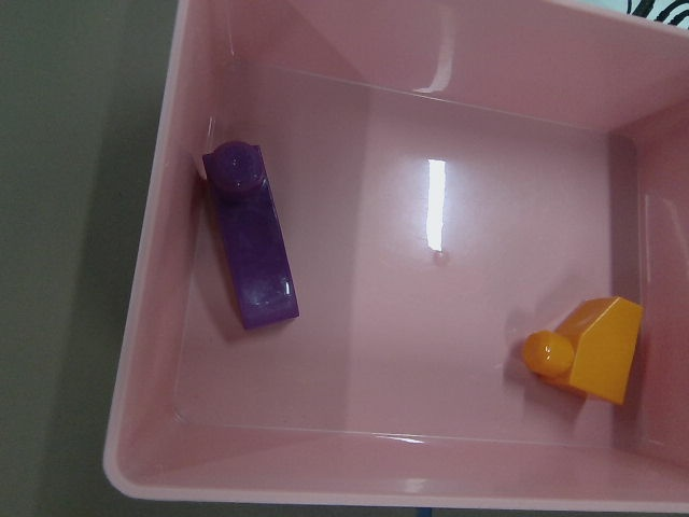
I'd like the distance from the camera to the spot at pixel <561, 159>.
A) 35.4 centimeters
B) 56.4 centimeters
C) 142.9 centimeters
D) 89.7 centimeters
A)
If I'm looking through this camera, how far away is the spot at pixel <462, 96>?
A) 6.3 centimeters
B) 11.0 centimeters
C) 33.8 centimeters
D) 19.3 centimeters
C)
Identify the one closer to the camera: the spot at pixel <610, 238> or the spot at pixel <98, 423>.
A) the spot at pixel <98, 423>
B) the spot at pixel <610, 238>
A)
Can you tell how far the spot at pixel <436, 411> is from the camera?
A) 18.7 centimeters
B) 11.4 centimeters
C) 7.0 centimeters
D) 30.6 centimeters
D)
How far does the camera sit from the spot at pixel <54, 353>?
A) 58.9 centimeters
B) 12.3 centimeters
C) 5.6 centimeters
D) 26.9 centimeters
D)
